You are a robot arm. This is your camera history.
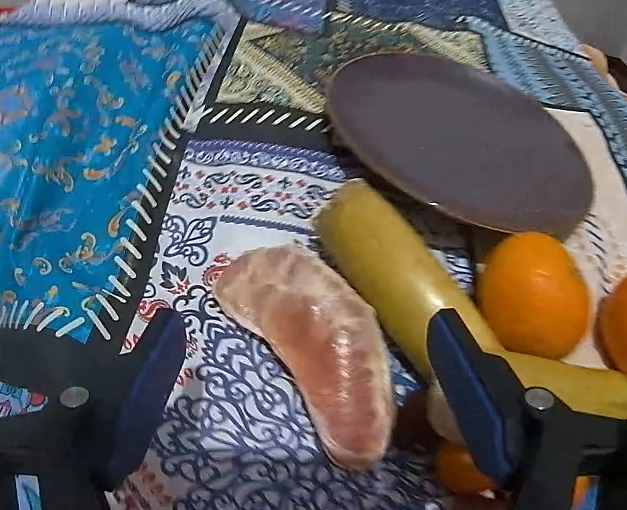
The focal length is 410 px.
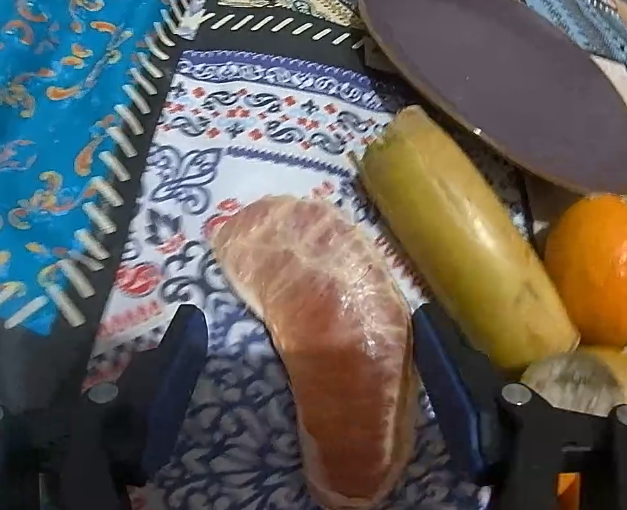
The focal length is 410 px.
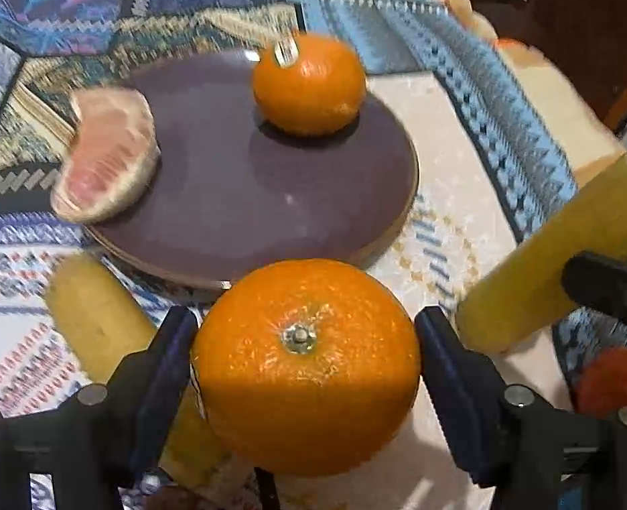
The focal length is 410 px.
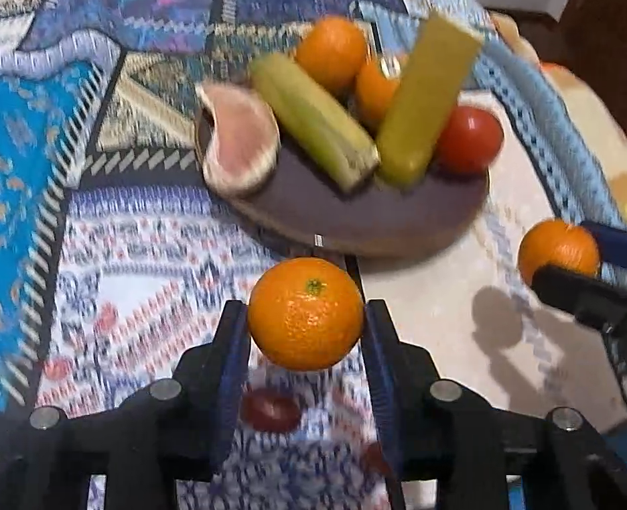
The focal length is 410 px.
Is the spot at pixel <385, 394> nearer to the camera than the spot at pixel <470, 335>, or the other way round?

The spot at pixel <385, 394>.

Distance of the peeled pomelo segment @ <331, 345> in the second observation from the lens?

10.8 cm.

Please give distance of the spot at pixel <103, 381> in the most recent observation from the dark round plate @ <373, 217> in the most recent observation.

17.1 cm.

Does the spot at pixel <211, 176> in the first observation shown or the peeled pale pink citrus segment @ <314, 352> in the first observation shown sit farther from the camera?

The spot at pixel <211, 176> in the first observation shown.

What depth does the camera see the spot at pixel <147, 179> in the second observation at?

14.1 cm.

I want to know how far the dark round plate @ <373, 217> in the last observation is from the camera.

23.6 cm.

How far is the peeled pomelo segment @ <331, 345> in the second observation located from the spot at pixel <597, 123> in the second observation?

22.3 cm.

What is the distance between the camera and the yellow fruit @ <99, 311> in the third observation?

14.1 cm.

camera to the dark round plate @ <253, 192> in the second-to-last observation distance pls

21.3 cm.

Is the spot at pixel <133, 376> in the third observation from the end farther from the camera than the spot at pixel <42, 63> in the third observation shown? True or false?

False.

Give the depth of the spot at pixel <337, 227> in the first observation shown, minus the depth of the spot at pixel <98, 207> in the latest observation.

-3.3 cm.

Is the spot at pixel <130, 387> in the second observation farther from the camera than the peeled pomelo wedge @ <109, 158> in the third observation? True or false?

False.

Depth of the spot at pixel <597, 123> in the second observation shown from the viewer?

20.4 cm.

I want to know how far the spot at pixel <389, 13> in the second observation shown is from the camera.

18.6 cm.

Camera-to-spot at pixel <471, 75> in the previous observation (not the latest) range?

29.9 cm.

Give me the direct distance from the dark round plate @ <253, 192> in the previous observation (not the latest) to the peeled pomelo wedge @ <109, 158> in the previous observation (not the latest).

7.7 cm.

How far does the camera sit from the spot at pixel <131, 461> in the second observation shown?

5.9 cm.

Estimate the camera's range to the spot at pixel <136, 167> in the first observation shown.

20.5 cm.

